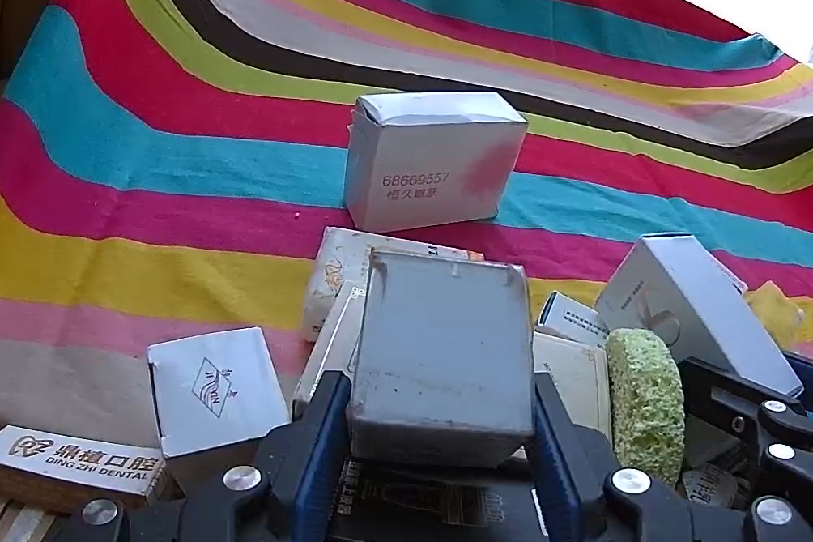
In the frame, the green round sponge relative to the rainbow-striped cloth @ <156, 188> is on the right.
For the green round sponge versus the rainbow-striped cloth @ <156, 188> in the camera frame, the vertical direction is down.
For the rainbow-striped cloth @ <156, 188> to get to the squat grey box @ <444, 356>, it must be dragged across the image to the right.
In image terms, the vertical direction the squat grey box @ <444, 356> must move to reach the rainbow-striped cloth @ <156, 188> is up.
